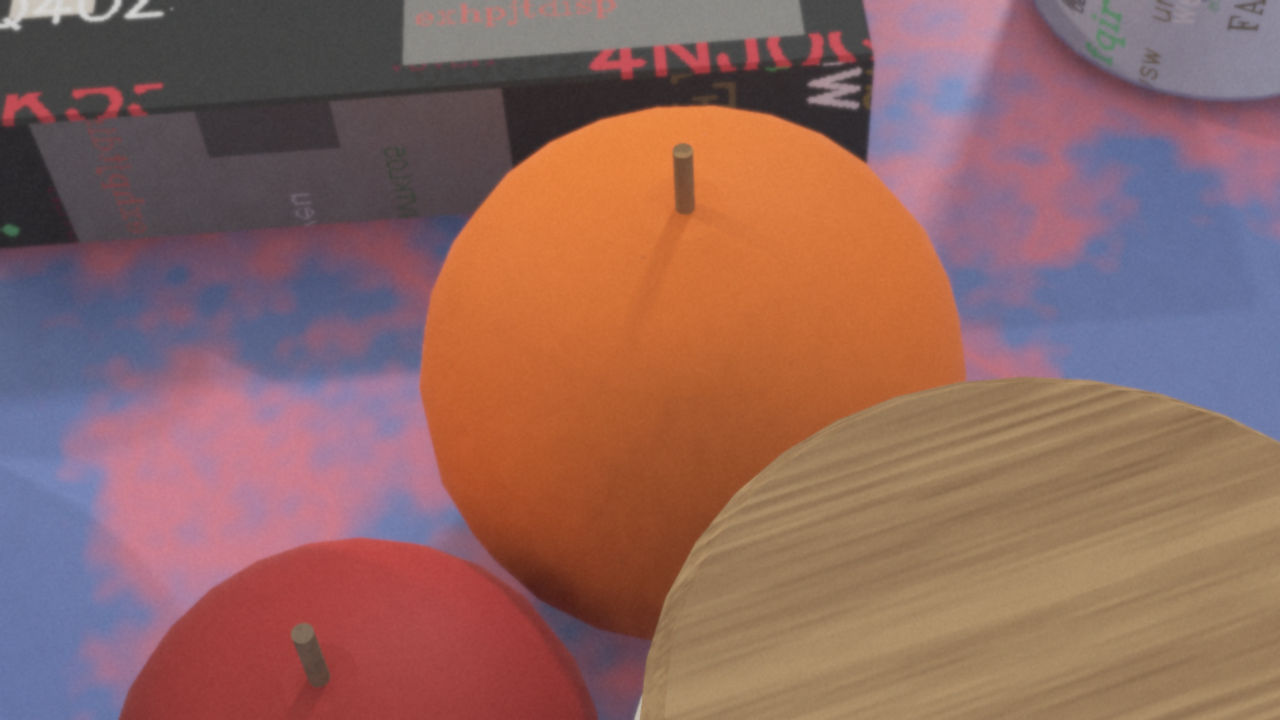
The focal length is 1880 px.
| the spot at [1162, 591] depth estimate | 0.145 meters |
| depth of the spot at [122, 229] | 0.325 meters |
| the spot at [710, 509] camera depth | 0.228 meters |
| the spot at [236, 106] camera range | 0.303 meters |
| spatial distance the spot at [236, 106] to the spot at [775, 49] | 0.088 meters |
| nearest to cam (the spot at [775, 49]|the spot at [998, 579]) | the spot at [998, 579] |
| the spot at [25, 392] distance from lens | 0.308 meters |
